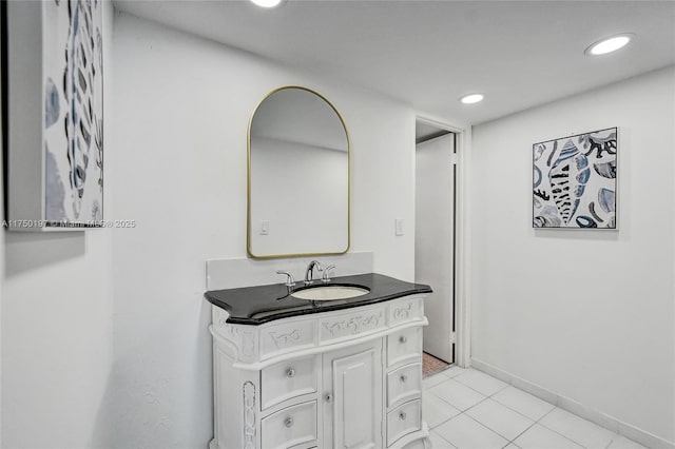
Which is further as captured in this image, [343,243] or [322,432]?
[343,243]

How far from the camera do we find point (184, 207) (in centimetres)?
147

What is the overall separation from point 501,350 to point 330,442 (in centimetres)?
187

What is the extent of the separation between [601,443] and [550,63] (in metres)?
2.28

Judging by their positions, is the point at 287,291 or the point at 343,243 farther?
the point at 343,243

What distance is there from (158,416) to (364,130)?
1.98 metres

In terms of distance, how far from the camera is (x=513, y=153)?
8.09 feet

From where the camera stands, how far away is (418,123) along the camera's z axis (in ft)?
9.25

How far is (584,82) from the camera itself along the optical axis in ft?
6.39

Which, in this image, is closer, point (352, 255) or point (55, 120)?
point (55, 120)

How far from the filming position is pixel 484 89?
2055 mm

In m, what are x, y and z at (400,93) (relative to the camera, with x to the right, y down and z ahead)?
(0.45, -0.93, 2.14)

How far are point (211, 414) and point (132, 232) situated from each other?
100 cm

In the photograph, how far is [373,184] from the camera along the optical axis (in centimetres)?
212

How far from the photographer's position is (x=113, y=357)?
1325mm

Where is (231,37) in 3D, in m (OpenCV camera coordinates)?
(-0.54, -0.95, 1.52)

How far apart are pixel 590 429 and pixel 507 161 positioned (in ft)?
6.35

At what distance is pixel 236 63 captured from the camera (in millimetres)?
1618

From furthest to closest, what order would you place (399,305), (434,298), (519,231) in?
(434,298), (519,231), (399,305)

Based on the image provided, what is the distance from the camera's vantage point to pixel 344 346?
132cm

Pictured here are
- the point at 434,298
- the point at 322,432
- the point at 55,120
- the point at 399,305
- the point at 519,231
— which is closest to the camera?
the point at 55,120

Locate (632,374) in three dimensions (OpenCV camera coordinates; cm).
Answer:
(182, 93, 185)

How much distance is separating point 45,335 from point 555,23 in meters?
2.12
